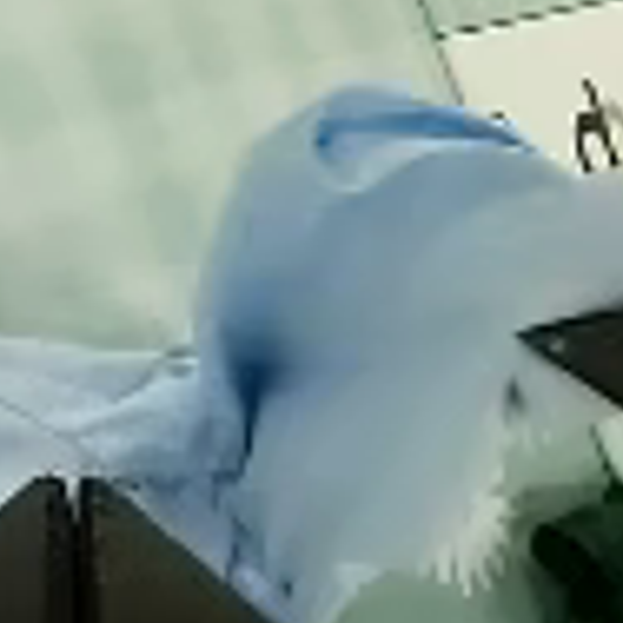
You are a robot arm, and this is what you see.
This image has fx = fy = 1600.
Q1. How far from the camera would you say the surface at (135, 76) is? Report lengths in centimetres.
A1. It's about 77.1 centimetres away.

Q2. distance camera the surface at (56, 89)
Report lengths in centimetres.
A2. It's about 72.3 centimetres away.

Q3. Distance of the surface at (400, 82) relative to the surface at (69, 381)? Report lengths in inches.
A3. approx 14.5 inches

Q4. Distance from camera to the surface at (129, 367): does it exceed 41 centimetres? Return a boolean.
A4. true

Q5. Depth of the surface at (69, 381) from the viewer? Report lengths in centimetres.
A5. The depth is 67.8 centimetres.

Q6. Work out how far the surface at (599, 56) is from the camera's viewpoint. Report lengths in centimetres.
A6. 119.4 centimetres or so.

